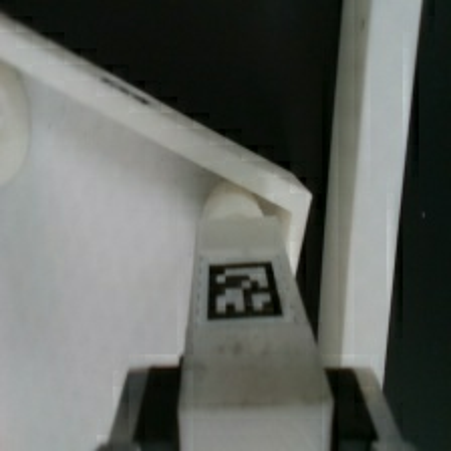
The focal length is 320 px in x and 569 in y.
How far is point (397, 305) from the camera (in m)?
0.170
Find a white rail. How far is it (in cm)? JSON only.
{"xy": [363, 141], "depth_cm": 12.8}
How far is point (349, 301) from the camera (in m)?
0.137
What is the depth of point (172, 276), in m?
0.160
